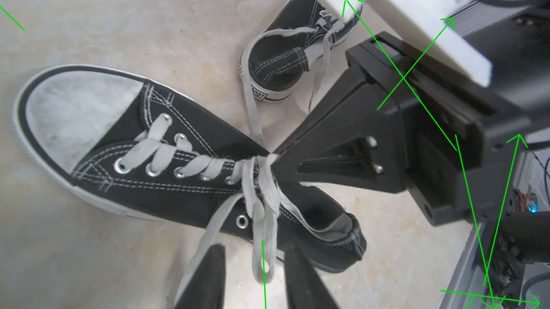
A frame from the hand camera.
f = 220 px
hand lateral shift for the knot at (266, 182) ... right 1 cm
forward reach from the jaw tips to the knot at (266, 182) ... 5 cm
